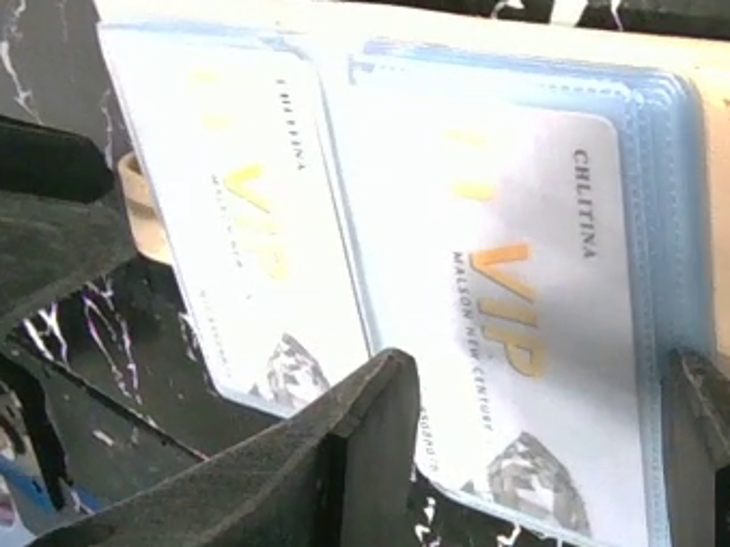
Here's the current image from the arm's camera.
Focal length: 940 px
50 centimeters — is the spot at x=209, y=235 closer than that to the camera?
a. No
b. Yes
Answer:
b.
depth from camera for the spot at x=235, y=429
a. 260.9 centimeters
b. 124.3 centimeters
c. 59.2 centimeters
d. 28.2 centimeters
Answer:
d.
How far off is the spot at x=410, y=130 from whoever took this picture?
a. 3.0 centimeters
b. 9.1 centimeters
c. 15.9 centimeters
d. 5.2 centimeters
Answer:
c.
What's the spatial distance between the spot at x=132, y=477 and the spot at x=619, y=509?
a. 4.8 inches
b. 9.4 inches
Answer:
b.
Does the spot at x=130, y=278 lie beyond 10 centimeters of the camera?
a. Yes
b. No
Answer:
a.
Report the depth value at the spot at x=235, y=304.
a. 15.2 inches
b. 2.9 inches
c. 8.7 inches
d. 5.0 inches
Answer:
c.
